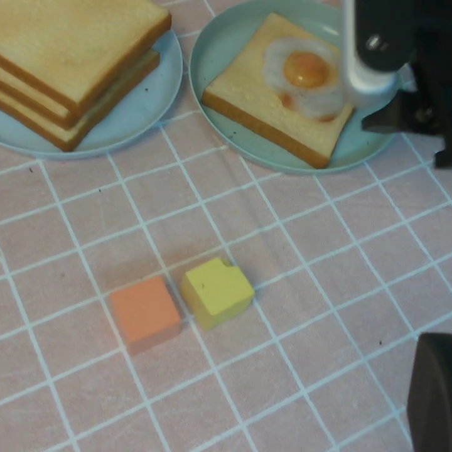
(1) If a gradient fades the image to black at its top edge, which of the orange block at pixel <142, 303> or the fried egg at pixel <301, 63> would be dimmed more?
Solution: the fried egg
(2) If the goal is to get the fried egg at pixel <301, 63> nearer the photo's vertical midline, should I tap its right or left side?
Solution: right
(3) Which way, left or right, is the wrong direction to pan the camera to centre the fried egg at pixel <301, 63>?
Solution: left
